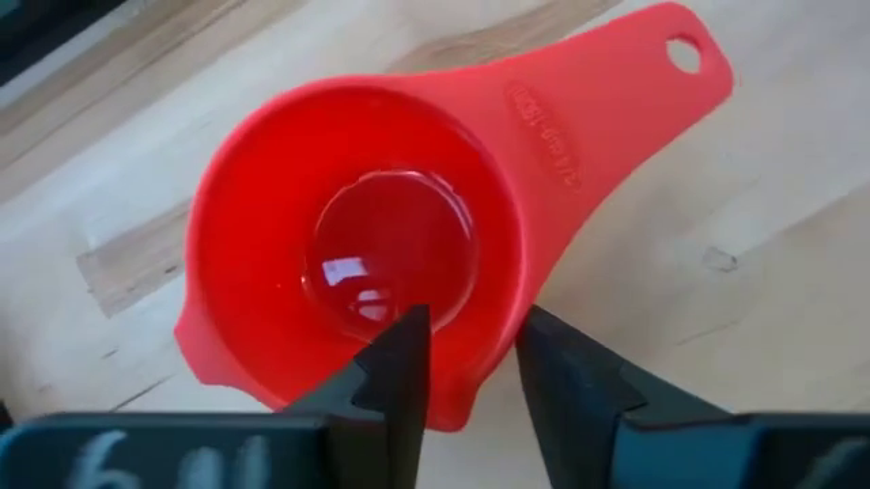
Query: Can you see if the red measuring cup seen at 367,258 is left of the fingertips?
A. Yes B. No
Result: A
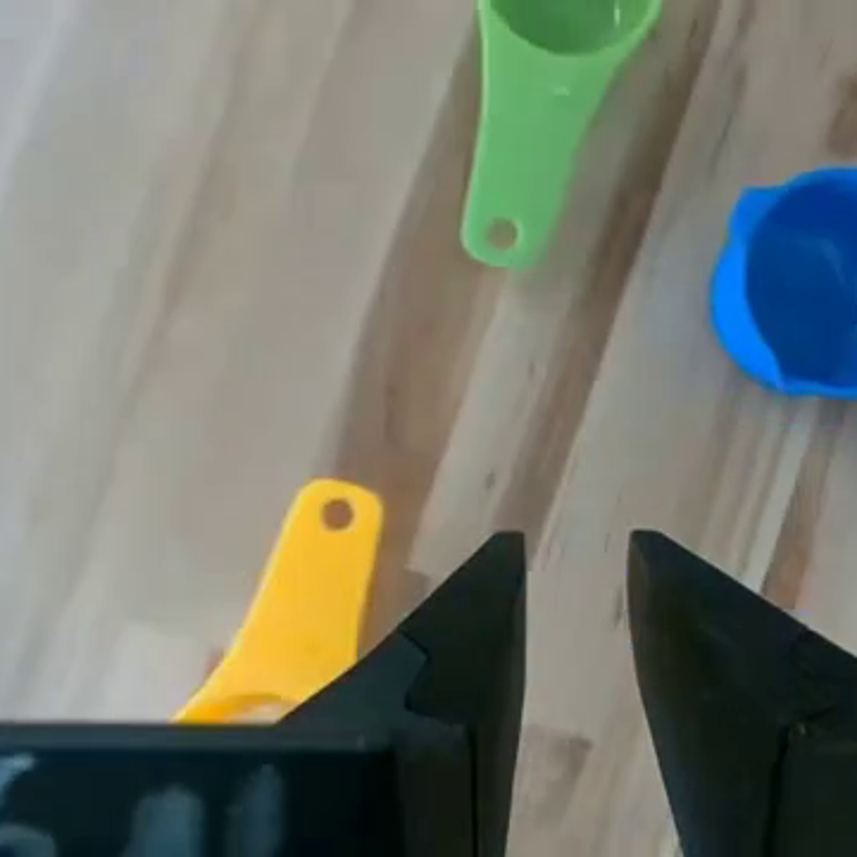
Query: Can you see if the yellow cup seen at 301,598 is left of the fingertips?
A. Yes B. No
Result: A
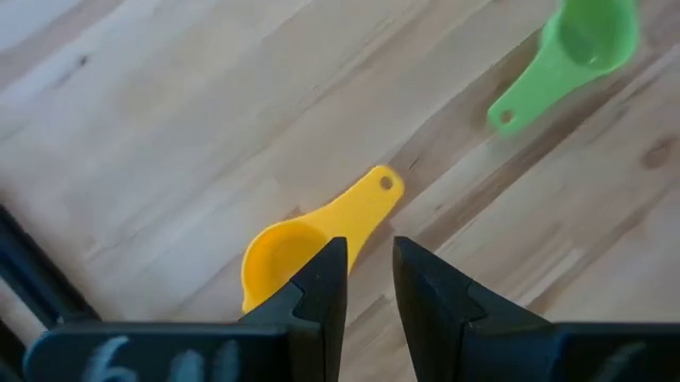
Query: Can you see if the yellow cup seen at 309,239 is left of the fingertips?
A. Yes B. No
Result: A
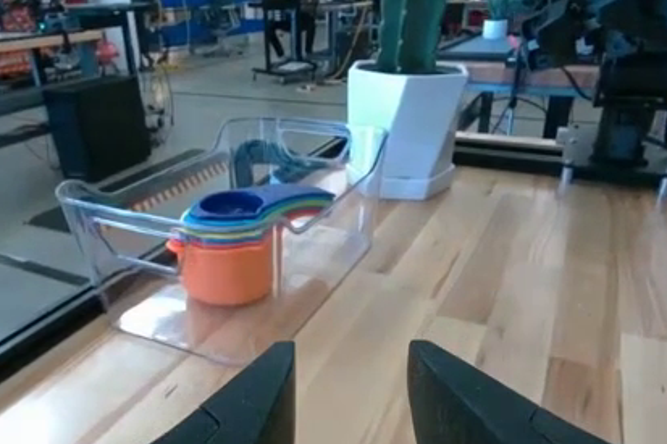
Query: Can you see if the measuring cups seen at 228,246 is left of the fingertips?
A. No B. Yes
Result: B
